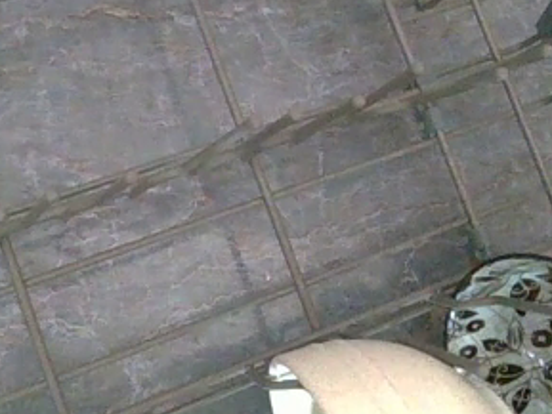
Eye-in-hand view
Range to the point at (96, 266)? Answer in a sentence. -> The photo places the point at (96, 266) at a depth of 32.8 cm.
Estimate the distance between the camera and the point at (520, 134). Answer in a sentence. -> From the lens, the point at (520, 134) is about 41.1 cm away.
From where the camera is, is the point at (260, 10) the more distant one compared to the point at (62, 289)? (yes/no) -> yes
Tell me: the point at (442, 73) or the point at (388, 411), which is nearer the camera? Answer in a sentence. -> Looking at the point at (442, 73) and the point at (388, 411), what sits nearer the lens is the point at (388, 411).
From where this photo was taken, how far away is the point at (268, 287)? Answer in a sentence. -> The camera is separated from the point at (268, 287) by 35.1 cm.
